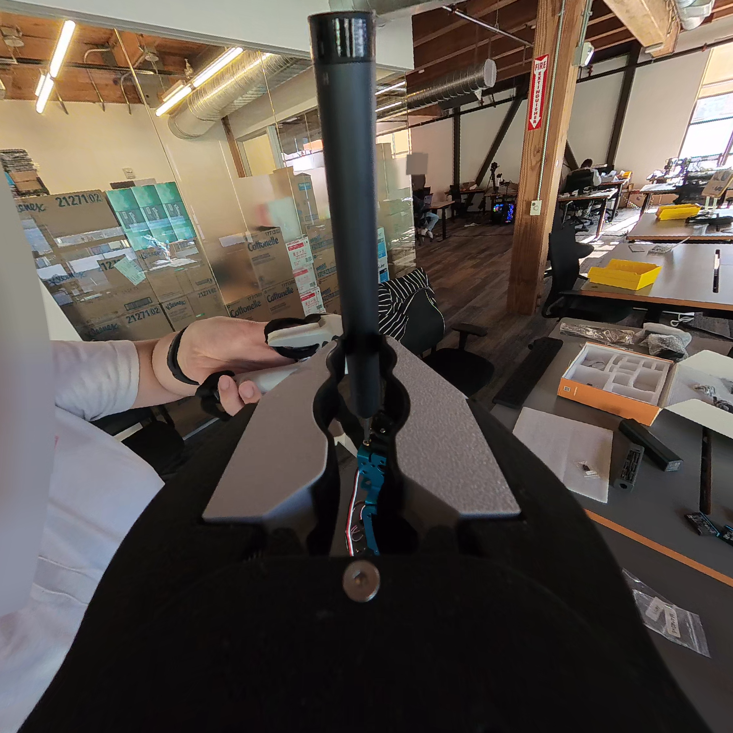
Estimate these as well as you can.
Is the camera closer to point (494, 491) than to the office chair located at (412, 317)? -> yep
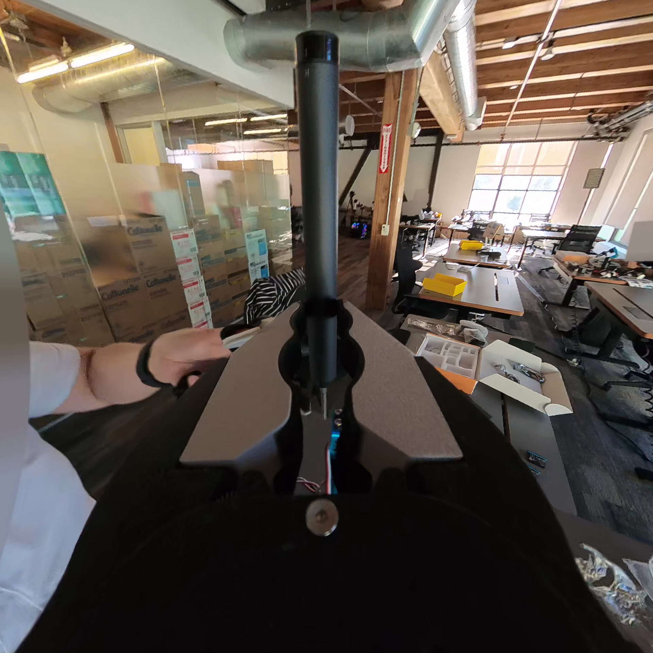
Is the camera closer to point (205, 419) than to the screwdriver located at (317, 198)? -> yep
